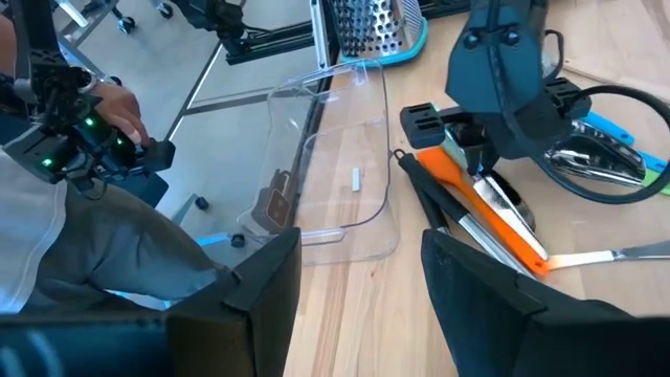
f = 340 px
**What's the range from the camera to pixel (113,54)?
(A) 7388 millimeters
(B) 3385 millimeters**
B

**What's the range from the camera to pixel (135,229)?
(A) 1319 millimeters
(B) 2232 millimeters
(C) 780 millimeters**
C

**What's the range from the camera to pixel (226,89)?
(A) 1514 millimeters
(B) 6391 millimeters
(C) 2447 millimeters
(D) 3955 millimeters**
C

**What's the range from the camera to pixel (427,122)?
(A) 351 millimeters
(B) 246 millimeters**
A

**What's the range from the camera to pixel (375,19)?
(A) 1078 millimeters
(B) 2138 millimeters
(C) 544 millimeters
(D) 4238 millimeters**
C

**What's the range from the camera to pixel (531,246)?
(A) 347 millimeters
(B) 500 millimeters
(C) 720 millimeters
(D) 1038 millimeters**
A

